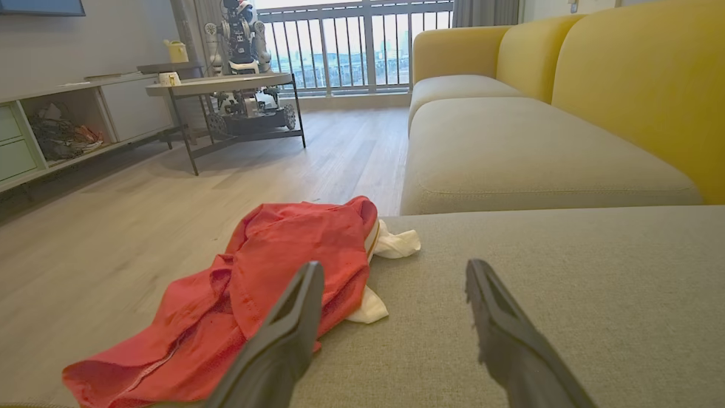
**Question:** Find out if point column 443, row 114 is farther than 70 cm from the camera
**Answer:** Yes

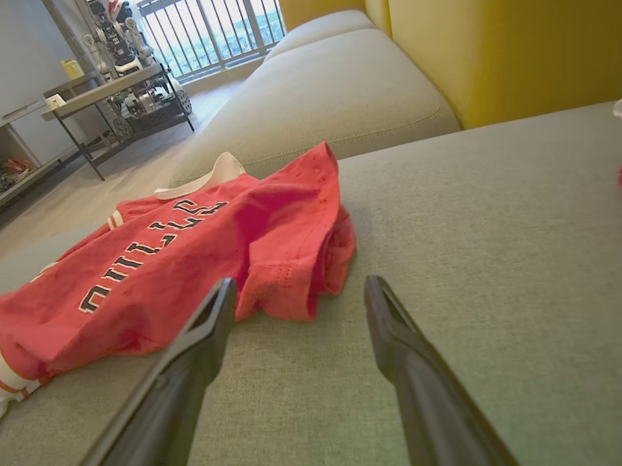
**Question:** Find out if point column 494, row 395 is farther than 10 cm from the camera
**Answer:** Yes

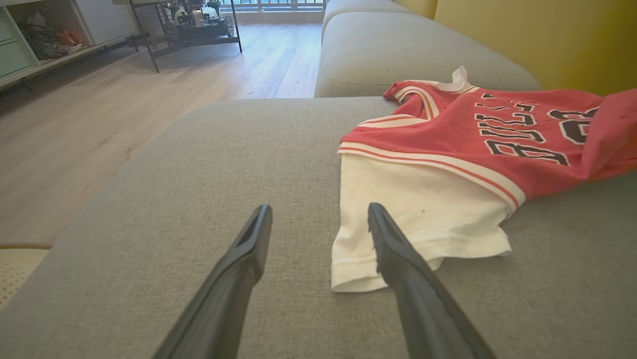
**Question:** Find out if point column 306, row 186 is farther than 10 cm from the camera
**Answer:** Yes

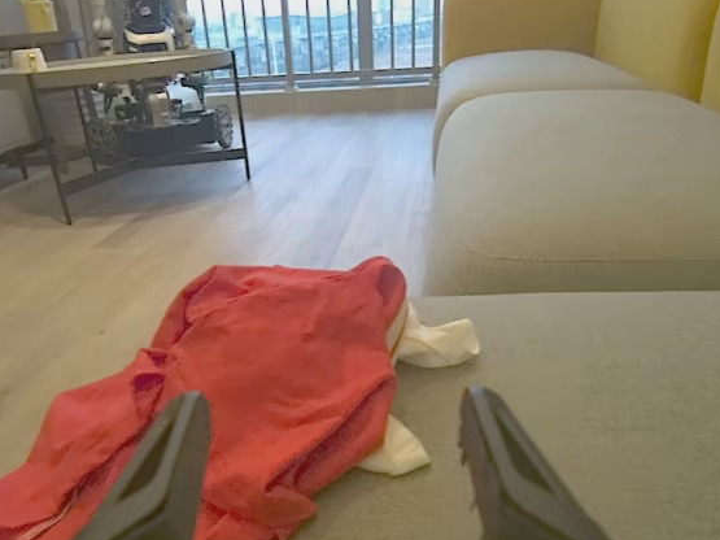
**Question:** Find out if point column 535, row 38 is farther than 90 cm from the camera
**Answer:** Yes

